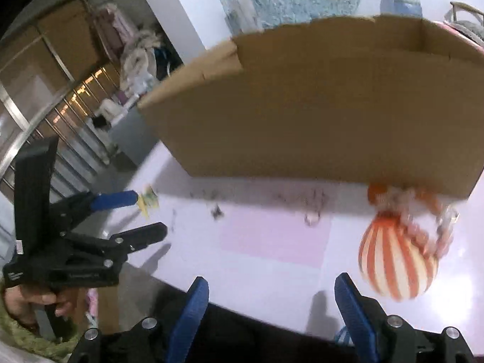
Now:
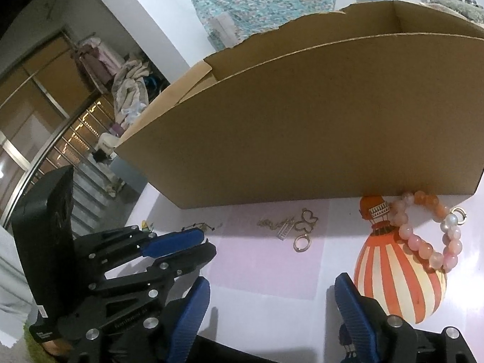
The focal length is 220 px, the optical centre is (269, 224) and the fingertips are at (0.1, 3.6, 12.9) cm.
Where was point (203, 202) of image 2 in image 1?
[216, 172]
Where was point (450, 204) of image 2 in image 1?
[446, 203]
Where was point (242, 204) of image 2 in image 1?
[255, 178]
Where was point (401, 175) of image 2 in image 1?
[407, 172]
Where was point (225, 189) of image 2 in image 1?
[240, 163]
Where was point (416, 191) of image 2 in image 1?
[418, 187]
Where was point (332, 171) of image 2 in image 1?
[348, 159]
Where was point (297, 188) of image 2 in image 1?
[312, 169]
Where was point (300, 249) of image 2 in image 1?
[310, 223]
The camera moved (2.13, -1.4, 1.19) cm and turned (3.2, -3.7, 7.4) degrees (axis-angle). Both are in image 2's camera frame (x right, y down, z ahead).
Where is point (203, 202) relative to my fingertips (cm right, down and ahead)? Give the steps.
Same point in image 1: (216, 172)
Lens distortion: small
Corrected for the turn = (216, 172) rotated by (-3.2, 3.7, -7.4) degrees = (226, 192)
Parallax in x = 226 − 203 = 23 px
Pixels from centre = 226 − 269 = -43 px
Depth = (focal length × move right − pixels from centre × move ahead) ÷ parallax = (220 × 2.13 − (-43) × 1.19) ÷ 23 = (468.6 − (-51.17)) ÷ 23 = 519.77 ÷ 23 = 22.6 cm
Right of the camera ≈ -7.1 cm
Down from the camera ≈ -2.3 cm
Offset = (right, down, depth) − fingertips = (-7.1, -2.3, 22.6) − (0.1, 3.6, 12.9) = (-7.2, -5.9, 9.7) cm
Between the fingers? no
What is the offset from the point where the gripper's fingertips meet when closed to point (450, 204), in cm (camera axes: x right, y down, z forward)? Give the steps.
Same point in image 1: (446, 203)
Lens distortion: too large to triangulate
Depth ≈ 11.6 cm
Right of the camera ≈ 12.9 cm
Down from the camera ≈ -1.4 cm
Offset = (right, down, depth) − fingertips = (12.9, -1.4, 11.6) − (0.1, 3.6, 12.9) = (12.8, -5.0, -1.3) cm
Between the fingers? no
